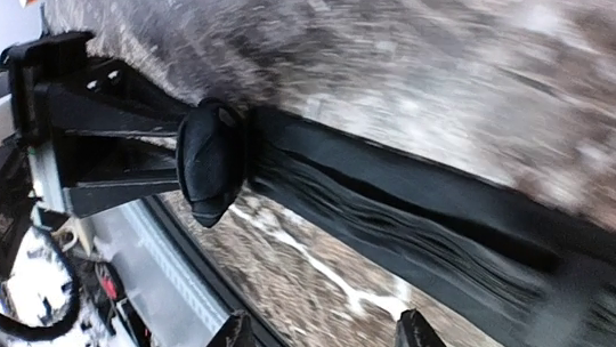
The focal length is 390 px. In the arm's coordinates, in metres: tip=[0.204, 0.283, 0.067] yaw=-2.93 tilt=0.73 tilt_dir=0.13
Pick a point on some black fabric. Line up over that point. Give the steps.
Black fabric: pixel (510, 261)
Spot straight below the gripper: (427, 234)
Gap right in the image ≈ 0.031 m
Gap up in the image ≈ 0.003 m
Image right, in the arm's axes = (cos(yaw), sin(yaw)) = (cos(-2.93), sin(-2.93)) = (-0.978, -0.210)
Image up, in the arm's axes = (-sin(yaw), cos(yaw)) = (0.210, -0.978)
Move = gap right × image right + gap up × image up = 0.031 × (-0.978, -0.210) + 0.003 × (0.210, -0.978) = (-0.030, -0.009) m
New position = tip + move = (0.204, 0.283) + (-0.030, -0.009) = (0.174, 0.274) m
Distance to move = √((-0.030)² + (-0.009)²) = 0.031 m
Lined up before the move (within 0.02 m)? 0.031 ≥ 0.02, so no
